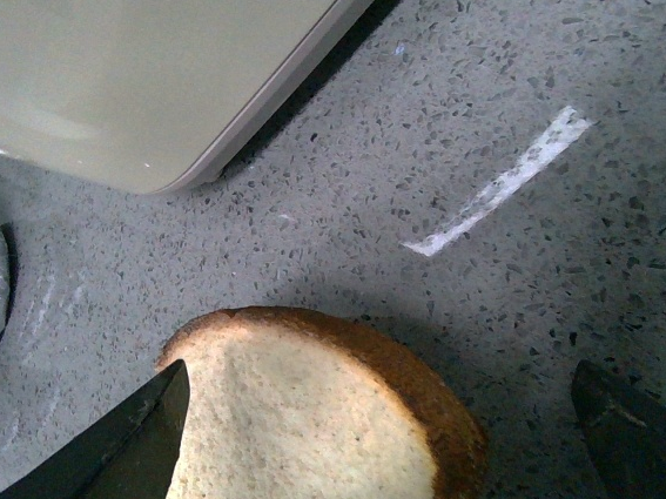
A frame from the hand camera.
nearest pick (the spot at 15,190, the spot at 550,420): The spot at 550,420
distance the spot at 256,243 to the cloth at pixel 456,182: Not in view
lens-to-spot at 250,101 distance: 14.3 cm
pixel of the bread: 308,437
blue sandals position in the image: Not visible
